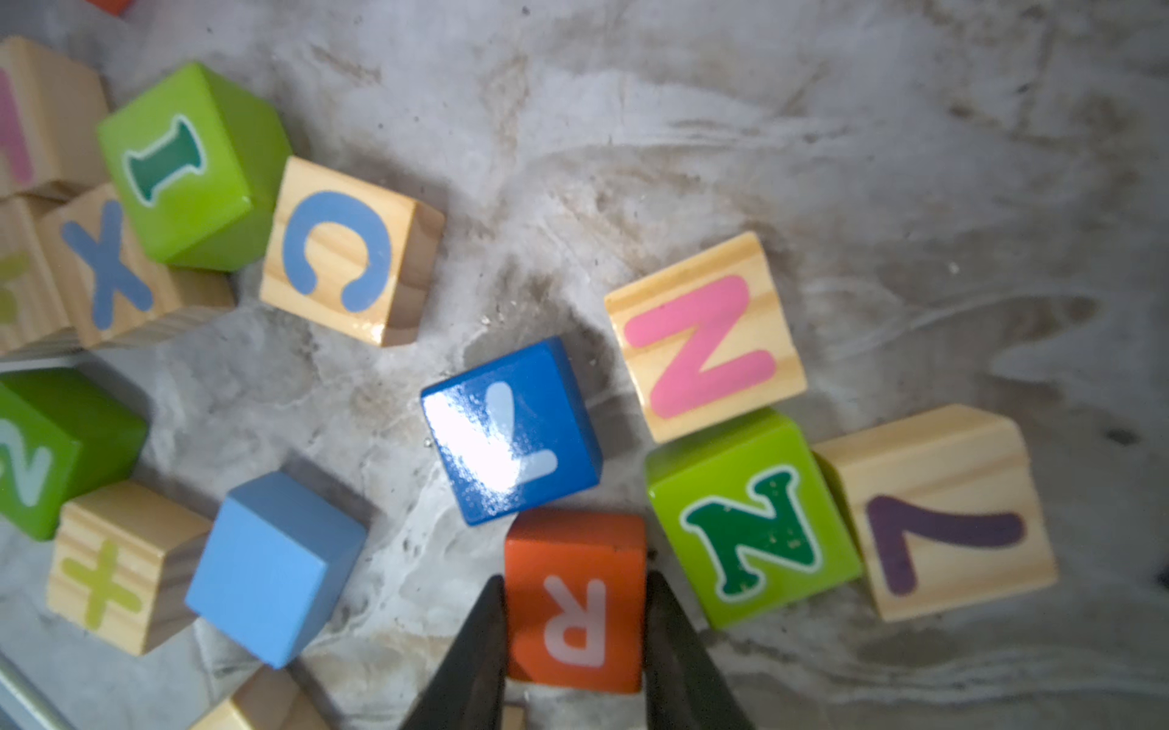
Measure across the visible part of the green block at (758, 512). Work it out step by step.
Real size ≈ 2.9 cm
Edges: (675, 552), (824, 481)
Size in pixels = √((824 - 675)² + (552 - 481)²) = 165 px
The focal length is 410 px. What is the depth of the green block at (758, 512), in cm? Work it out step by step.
Distance = focal length × real size / size in pixels = 410 × 2.9 / 165 = 7.2 cm
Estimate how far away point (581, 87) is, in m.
0.088
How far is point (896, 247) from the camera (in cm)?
8.3
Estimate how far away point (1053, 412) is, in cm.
8.2
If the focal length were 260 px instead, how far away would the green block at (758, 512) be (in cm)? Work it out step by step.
Distance = focal length × real size / size in pixels = 260 × 2.9 / 165 = 4.6 cm
